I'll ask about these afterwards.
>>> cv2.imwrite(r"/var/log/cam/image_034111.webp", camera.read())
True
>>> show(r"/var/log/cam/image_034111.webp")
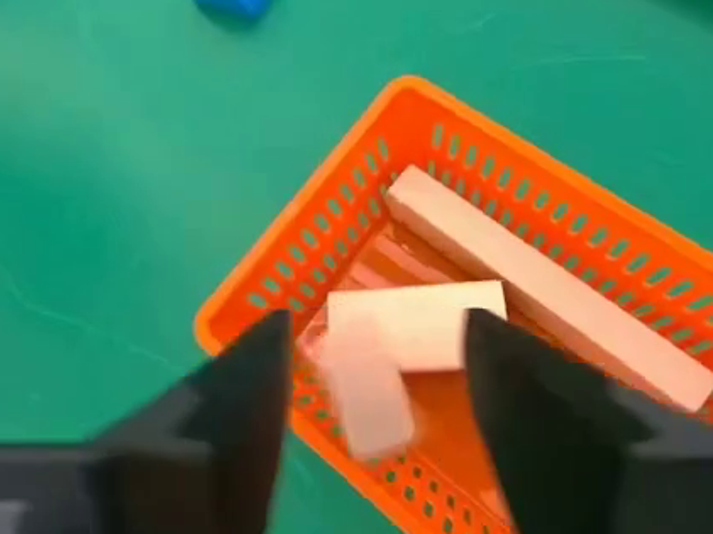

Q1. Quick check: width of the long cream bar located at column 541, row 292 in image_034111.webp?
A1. 20 mm

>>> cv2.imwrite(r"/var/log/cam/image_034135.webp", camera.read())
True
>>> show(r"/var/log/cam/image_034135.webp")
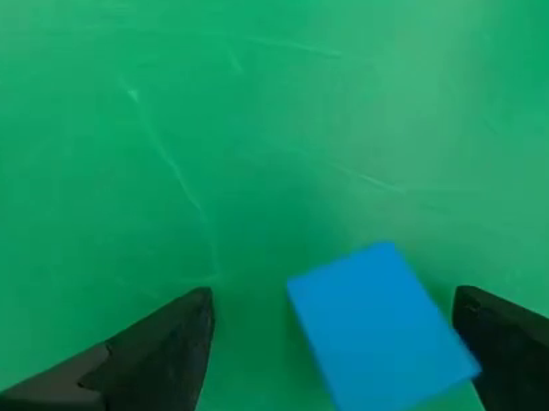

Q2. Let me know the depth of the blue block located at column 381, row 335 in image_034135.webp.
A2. 92 mm

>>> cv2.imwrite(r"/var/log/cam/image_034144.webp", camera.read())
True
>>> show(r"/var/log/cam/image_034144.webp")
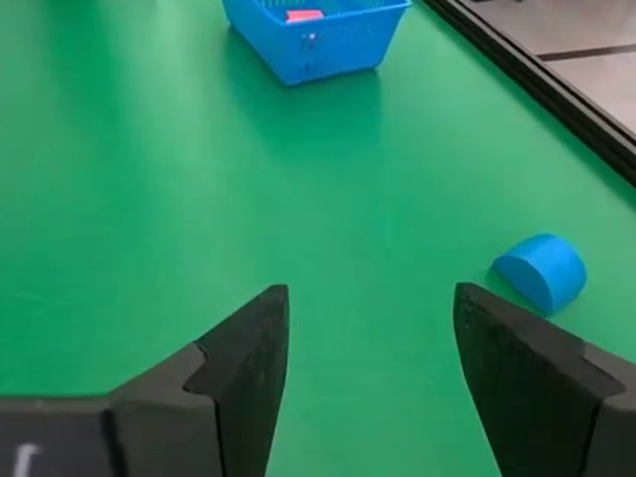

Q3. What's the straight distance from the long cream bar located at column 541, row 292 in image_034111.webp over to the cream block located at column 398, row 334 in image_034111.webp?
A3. 48 mm

